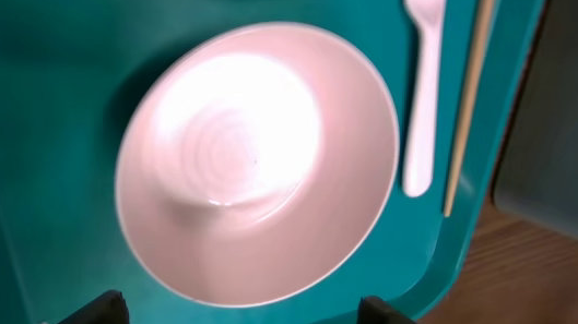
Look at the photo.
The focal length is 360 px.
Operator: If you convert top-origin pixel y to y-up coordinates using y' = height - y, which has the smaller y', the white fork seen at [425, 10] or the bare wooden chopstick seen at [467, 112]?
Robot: the bare wooden chopstick
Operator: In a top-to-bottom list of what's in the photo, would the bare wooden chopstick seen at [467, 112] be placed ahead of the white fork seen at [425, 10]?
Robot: no
